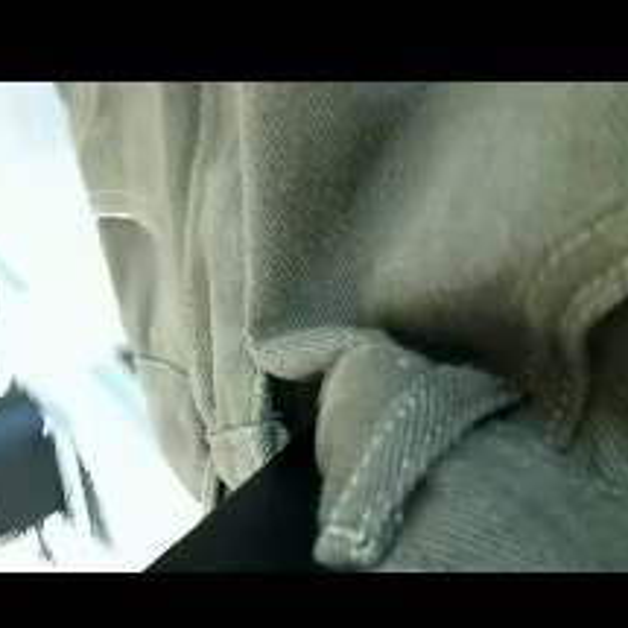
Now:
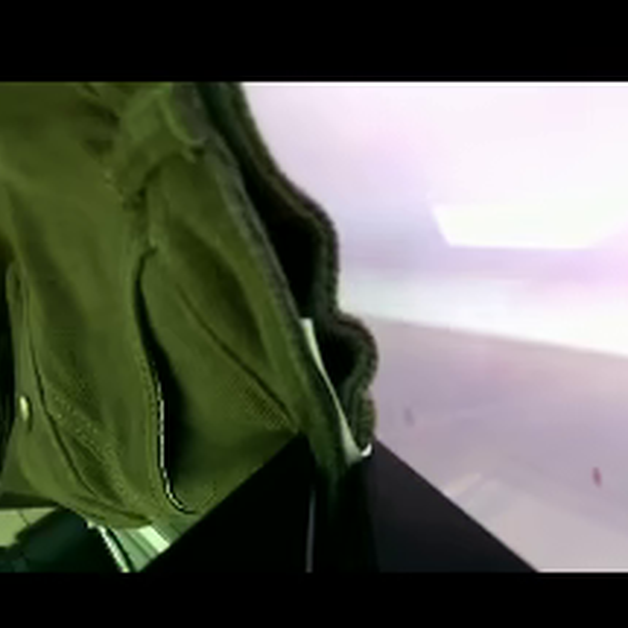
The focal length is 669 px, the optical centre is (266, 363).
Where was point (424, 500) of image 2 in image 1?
on the gripper
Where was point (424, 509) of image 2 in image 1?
on the gripper
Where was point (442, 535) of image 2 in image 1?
on the gripper
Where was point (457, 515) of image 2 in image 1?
on the gripper
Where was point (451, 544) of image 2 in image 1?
on the gripper
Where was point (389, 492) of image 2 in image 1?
on the gripper
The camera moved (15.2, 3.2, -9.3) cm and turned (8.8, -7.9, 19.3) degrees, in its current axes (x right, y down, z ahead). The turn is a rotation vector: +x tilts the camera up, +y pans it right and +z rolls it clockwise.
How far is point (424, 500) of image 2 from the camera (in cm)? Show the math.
Same point in image 1: it moves with the camera, so can't triangulate
Depth by eye ~ 12.2 cm
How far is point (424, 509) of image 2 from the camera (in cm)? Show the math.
Same point in image 1: it moves with the camera, so can't triangulate
Depth by eye ~ 11.8 cm
